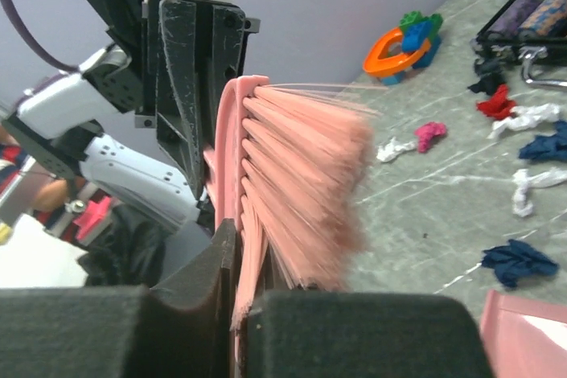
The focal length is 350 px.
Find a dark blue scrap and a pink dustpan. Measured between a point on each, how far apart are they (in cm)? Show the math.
Dark blue scrap: pixel (515, 261), depth ≈ 33.3 cm
Pink dustpan: pixel (539, 335), depth ≈ 30.1 cm
Gap across the image ≈ 5.7 cm
Depth gap = 33.3 − 30.1 = 3.2 cm
Total distance = √(gap across the image² + depth gap²) = √(5.7² + 3.2²) = 6.5 cm
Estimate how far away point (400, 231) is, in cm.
45.9
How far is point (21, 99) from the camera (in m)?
0.475
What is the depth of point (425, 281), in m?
0.398
